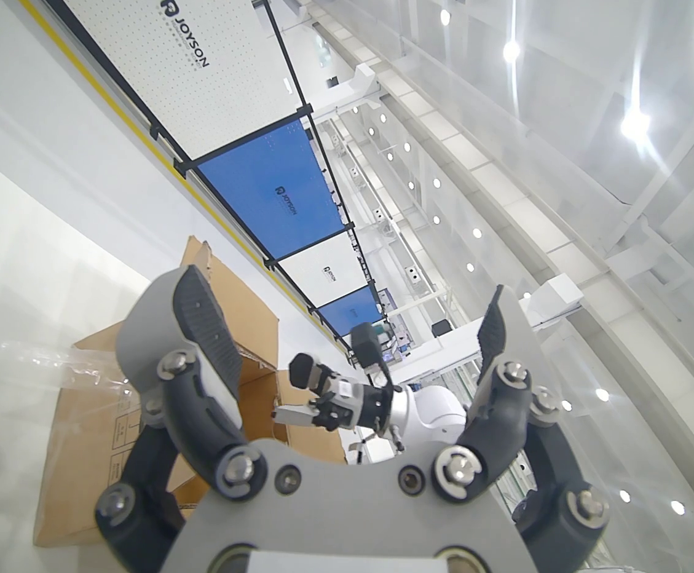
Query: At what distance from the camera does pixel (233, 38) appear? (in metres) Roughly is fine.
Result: 1.73 metres.
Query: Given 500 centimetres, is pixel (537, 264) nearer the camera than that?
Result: No.
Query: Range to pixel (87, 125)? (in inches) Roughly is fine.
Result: 57 inches.
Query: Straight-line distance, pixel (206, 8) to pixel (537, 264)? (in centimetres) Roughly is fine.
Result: 763 centimetres.
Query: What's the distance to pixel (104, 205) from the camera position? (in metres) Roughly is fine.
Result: 1.39 metres.
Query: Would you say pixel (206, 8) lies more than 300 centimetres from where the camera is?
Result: No.
